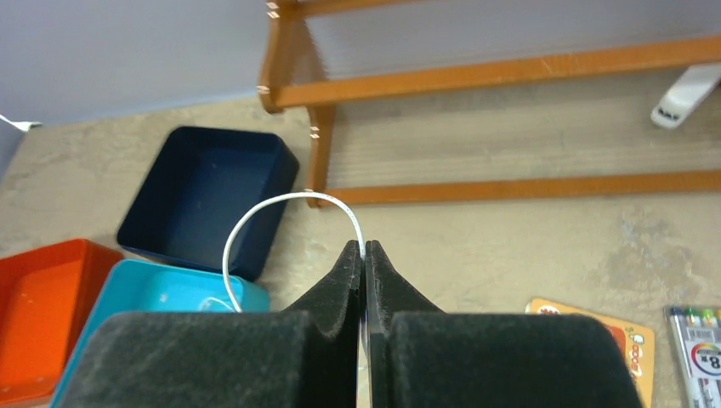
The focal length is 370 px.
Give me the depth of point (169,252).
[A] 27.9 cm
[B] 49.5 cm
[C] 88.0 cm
B
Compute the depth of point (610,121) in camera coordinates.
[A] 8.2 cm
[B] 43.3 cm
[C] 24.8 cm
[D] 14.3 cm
B
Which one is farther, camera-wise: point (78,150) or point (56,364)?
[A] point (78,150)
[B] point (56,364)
A
